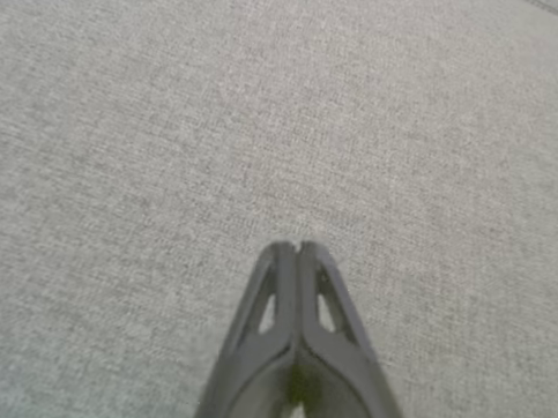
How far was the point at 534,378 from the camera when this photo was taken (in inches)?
6.20

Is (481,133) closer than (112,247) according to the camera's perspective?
No

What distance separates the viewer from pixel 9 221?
0.140 metres

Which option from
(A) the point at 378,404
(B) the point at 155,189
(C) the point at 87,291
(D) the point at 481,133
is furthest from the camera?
(D) the point at 481,133

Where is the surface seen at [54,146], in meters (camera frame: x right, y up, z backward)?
(-0.062, 0.017, -0.158)

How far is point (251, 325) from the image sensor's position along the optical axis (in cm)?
8.8

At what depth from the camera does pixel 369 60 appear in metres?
0.237

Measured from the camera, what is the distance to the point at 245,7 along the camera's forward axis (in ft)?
0.773

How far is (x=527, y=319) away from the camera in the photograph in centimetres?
17.0

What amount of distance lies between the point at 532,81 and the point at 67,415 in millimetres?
253

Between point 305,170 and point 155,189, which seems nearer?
point 155,189

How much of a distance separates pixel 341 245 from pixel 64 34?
0.116 m

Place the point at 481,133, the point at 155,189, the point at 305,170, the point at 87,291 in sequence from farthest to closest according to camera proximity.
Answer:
the point at 481,133
the point at 305,170
the point at 155,189
the point at 87,291

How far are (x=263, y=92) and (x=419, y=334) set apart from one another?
0.099 meters

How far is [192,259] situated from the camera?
0.149 metres

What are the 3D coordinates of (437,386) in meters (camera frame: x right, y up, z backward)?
(0.042, -0.047, -0.147)

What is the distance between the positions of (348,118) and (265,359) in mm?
141

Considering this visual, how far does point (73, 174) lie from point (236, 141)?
5.1 centimetres

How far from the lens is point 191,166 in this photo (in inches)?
6.62

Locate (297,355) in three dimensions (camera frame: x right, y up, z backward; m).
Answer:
(0.003, -0.020, -0.079)

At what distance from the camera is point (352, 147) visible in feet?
0.641

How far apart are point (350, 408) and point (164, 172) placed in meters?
0.109
